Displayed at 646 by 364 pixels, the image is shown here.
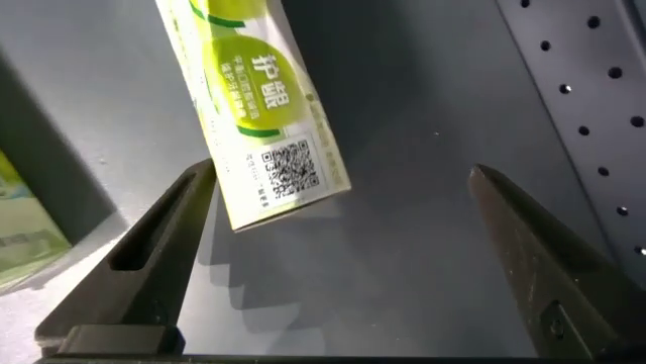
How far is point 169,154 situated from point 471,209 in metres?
0.157

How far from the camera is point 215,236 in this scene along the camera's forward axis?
152 mm

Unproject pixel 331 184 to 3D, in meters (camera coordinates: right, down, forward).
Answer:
(0.004, 0.000, 0.100)

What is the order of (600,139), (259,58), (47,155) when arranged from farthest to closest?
1. (600,139)
2. (47,155)
3. (259,58)

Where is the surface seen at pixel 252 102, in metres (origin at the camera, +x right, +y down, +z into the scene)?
(-0.019, -0.023, 0.094)

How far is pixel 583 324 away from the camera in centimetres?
6.8

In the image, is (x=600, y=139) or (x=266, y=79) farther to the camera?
(x=600, y=139)

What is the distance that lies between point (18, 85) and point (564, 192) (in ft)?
0.907

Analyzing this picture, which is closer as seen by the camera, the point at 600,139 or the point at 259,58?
the point at 259,58

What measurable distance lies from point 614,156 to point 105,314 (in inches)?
8.62

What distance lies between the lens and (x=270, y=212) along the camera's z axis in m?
0.097

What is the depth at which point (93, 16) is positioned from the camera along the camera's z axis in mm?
139

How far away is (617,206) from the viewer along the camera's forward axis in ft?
0.566

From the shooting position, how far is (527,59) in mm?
173

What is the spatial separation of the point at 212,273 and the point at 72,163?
0.247 ft

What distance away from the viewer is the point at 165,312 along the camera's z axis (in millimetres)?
83

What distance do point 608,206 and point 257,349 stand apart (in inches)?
7.93

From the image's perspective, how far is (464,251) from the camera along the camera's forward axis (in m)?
0.178

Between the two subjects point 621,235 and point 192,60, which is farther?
point 621,235

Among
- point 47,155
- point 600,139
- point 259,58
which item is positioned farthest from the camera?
point 600,139

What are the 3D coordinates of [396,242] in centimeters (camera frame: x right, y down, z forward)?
(4.1, 3.1, 17.2)

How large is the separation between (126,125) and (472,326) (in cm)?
20.1

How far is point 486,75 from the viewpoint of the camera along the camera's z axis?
0.178 meters
